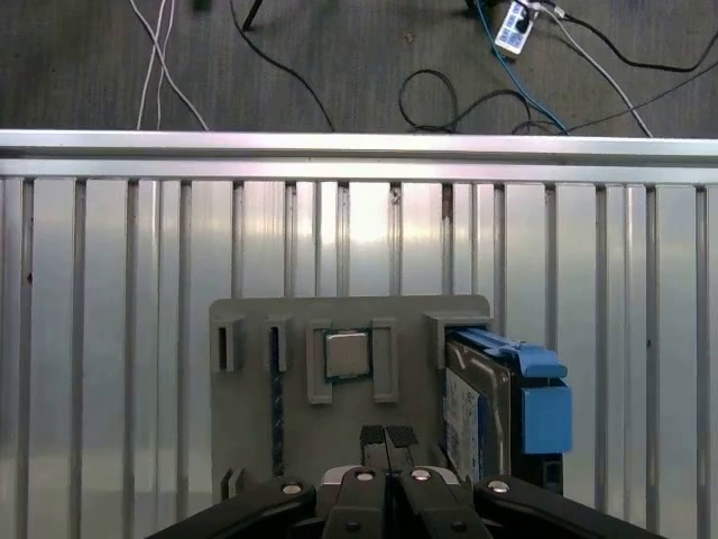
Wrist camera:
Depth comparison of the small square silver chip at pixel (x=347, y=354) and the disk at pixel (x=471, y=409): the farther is the small square silver chip.
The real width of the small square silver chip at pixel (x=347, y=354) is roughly 3 centimeters.
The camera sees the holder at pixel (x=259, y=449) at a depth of 33 centimeters.
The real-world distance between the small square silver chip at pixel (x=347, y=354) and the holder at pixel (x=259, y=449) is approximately 10 centimeters.
